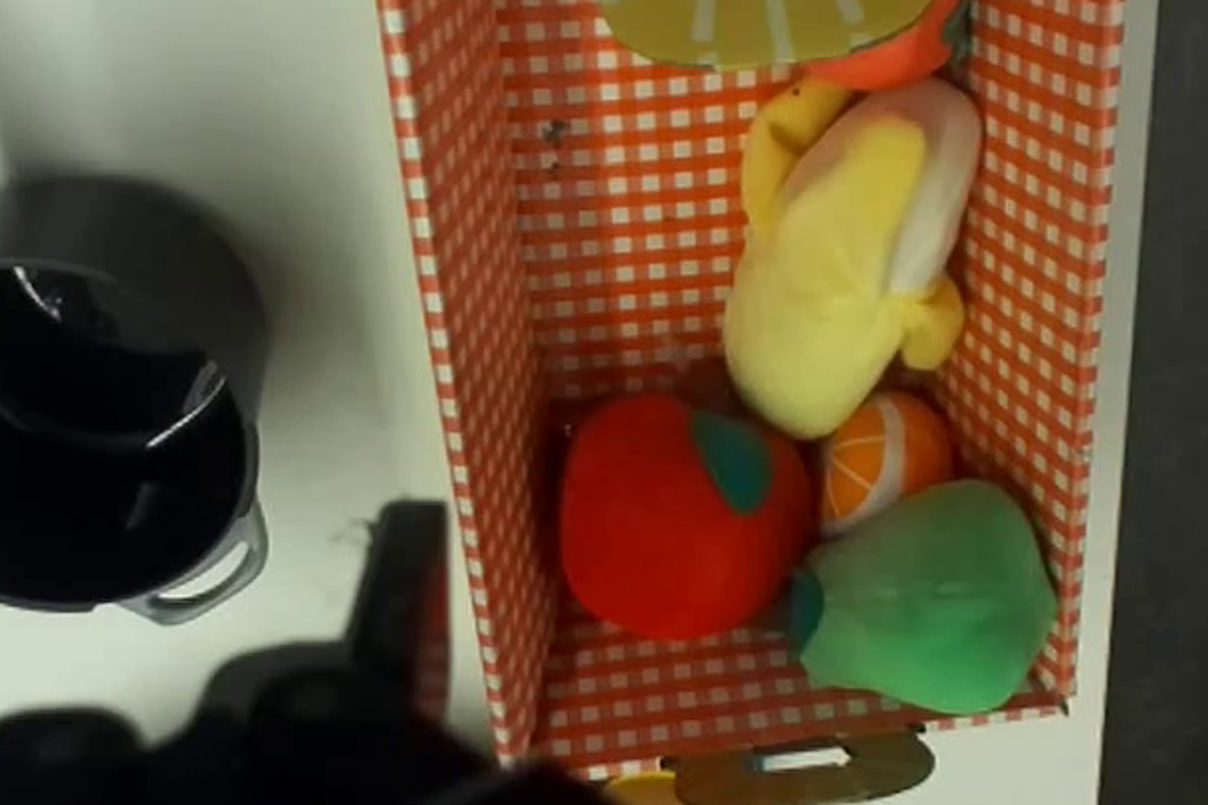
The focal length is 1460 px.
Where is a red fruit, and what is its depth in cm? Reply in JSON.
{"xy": [685, 520], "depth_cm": 43.8}
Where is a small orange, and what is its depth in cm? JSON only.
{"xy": [883, 457], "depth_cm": 46.9}
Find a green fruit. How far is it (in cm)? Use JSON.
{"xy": [935, 597], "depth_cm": 41.8}
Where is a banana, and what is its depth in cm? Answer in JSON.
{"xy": [836, 270], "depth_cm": 41.5}
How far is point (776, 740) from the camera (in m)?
0.458
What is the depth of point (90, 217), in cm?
42.3
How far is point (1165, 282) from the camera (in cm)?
138.7
